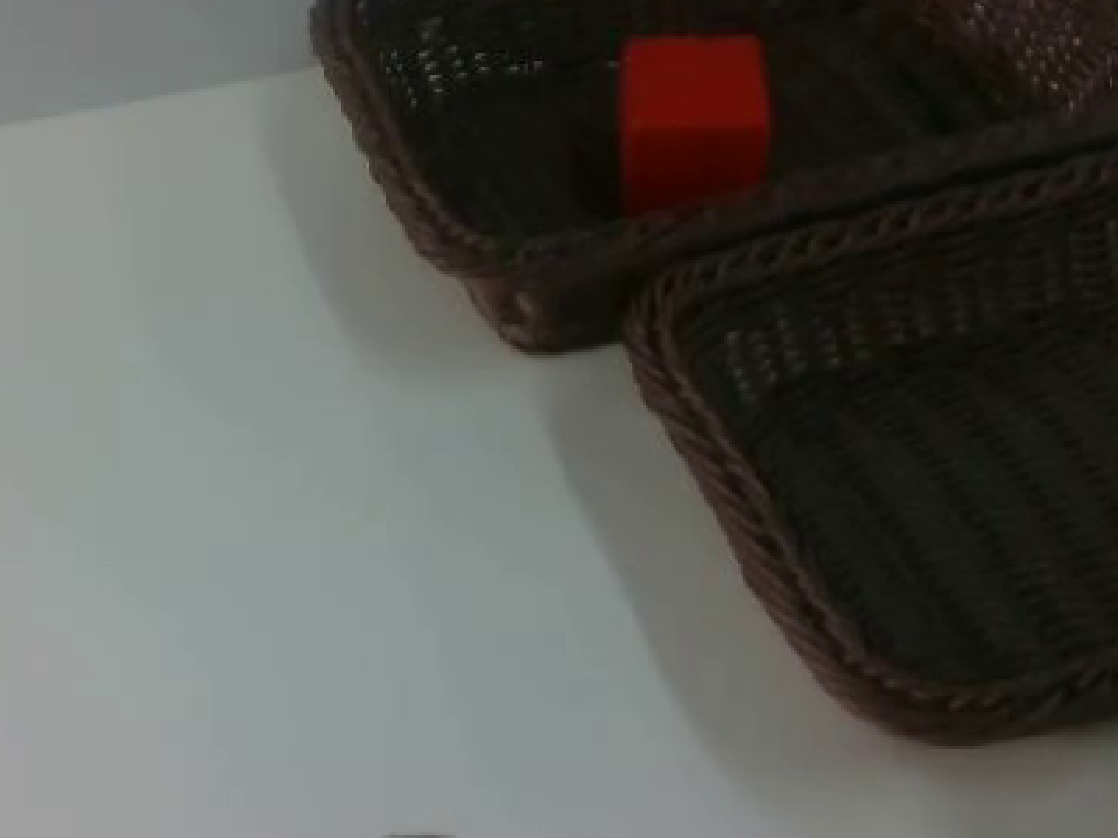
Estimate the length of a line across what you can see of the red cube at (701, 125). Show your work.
Physical size ≈ 5.1 cm
Edges: (621, 125), (770, 125)
Apparent size = 770 − 621 = 149 px
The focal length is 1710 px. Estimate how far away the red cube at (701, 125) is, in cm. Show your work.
Depth = focal length × physical size / apparent size = 1710 × 5.1 / 149 = 58.5 cm
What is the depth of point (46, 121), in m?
0.741
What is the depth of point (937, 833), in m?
0.488
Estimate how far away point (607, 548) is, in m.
0.564
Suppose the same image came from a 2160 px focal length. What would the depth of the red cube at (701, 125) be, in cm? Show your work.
Depth = focal length × physical size / apparent size = 2160 × 5.1 / 149 = 73.9 cm
